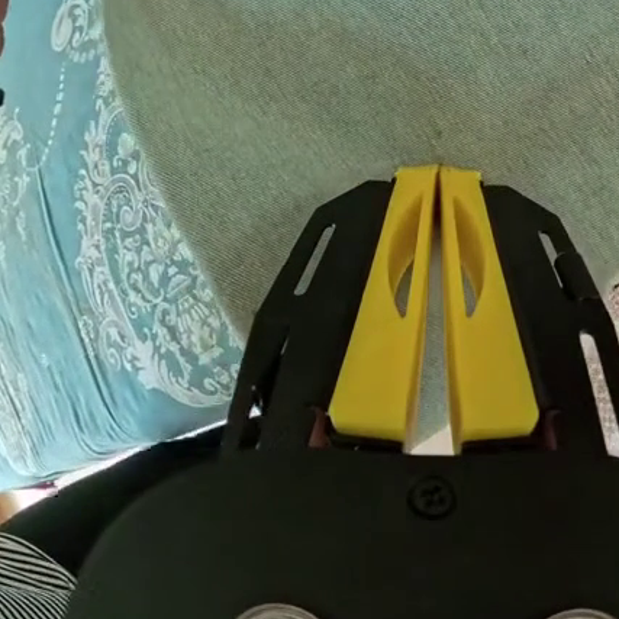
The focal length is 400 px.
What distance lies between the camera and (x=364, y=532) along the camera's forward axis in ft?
0.171

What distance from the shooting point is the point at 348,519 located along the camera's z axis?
0.054 m

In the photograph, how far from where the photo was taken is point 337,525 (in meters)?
0.054

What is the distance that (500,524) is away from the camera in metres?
0.048
